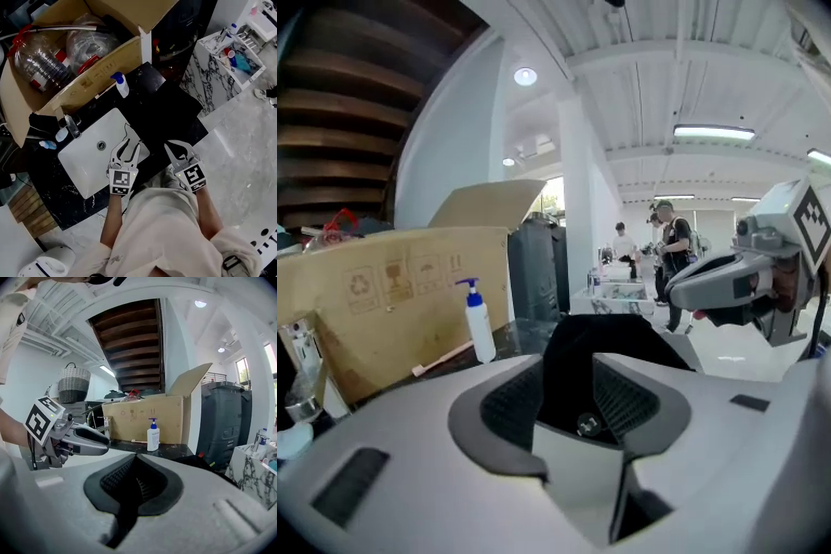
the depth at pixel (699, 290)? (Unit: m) Roughly 0.112 meters from the viewpoint.
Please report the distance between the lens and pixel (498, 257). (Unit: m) Maybe 0.422 meters.
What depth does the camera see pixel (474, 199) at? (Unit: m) It's 0.616 meters away.
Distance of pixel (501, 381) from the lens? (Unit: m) 0.077 meters.
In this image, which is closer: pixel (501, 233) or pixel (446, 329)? Pixel (446, 329), it seems.
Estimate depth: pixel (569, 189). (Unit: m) The camera is 1.342 meters from pixel (569, 189).
